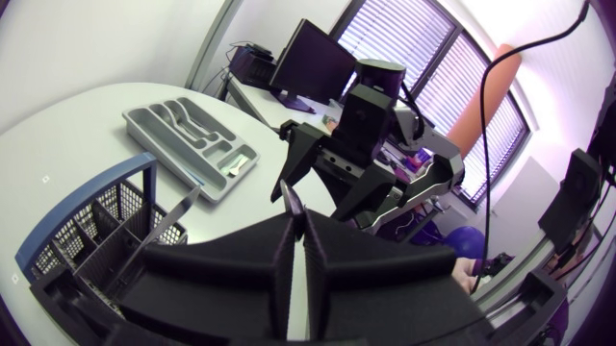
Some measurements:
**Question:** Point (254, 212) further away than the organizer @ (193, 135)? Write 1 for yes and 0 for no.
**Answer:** 0

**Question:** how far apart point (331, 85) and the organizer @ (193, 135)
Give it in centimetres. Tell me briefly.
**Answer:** The distance separating point (331, 85) and the organizer @ (193, 135) is roughly 118 cm.

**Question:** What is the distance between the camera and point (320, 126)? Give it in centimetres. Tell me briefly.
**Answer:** In this image, the depth of point (320, 126) is roughly 149 cm.

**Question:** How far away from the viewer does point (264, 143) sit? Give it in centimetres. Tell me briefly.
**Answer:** Point (264, 143) lies at roughly 84 cm from the camera.

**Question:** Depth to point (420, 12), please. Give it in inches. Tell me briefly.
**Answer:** In this image, the depth of point (420, 12) is roughly 72 in.

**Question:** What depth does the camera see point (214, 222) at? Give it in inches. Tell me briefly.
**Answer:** Measured from the camera, point (214, 222) is 17 in away.

